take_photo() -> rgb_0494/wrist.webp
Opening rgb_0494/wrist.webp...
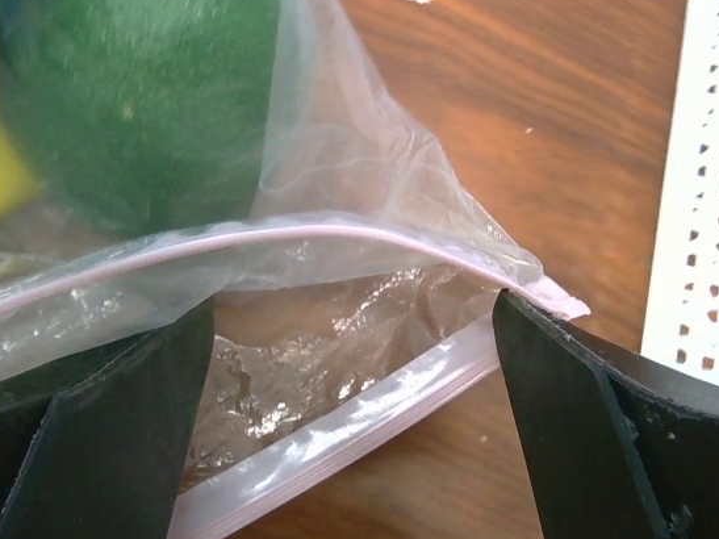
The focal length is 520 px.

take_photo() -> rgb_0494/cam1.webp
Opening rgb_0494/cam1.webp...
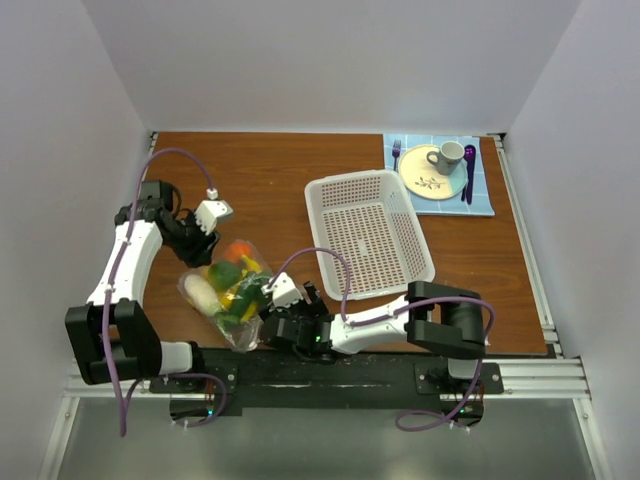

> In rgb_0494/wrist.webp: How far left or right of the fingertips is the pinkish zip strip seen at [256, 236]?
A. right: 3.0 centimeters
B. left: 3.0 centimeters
B
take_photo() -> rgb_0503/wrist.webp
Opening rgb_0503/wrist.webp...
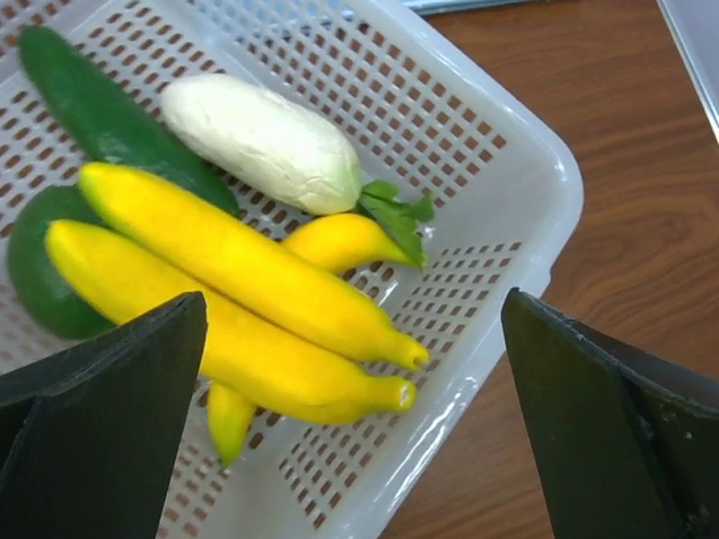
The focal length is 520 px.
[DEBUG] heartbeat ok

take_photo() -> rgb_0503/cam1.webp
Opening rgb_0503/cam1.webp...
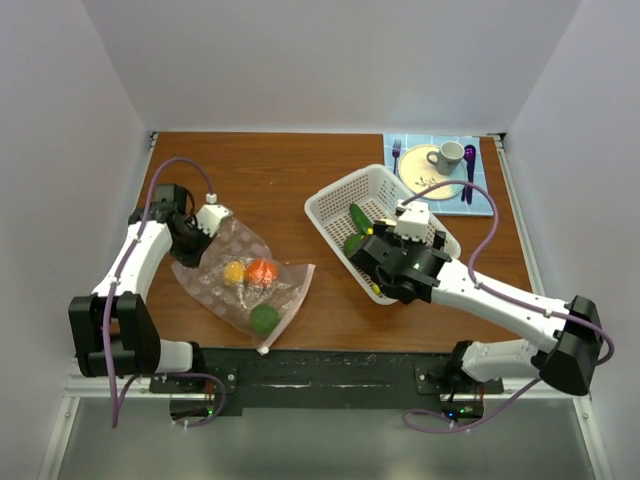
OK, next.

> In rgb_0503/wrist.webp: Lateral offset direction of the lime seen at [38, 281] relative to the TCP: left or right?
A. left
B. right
A
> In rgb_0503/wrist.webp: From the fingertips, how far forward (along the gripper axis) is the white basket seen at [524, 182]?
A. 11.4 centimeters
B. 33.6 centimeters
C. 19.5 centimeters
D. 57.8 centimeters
A
